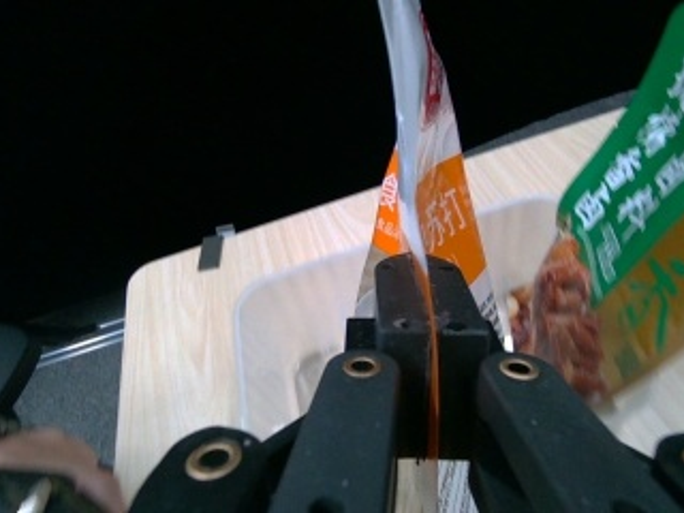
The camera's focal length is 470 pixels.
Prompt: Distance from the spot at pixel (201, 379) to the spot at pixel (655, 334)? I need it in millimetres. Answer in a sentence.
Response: Measured point to point, the spot at pixel (655, 334) and the spot at pixel (201, 379) are 321 mm apart.

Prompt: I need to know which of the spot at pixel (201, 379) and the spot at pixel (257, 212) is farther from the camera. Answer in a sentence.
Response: In terms of distance to the camera, between the spot at pixel (201, 379) and the spot at pixel (257, 212) the larger belongs to the spot at pixel (257, 212).

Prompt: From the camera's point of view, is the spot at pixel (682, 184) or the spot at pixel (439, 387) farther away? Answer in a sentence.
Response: As for the spot at pixel (439, 387) and the spot at pixel (682, 184), the farther away is the spot at pixel (682, 184).

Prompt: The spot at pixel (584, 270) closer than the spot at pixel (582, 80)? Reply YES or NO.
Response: YES

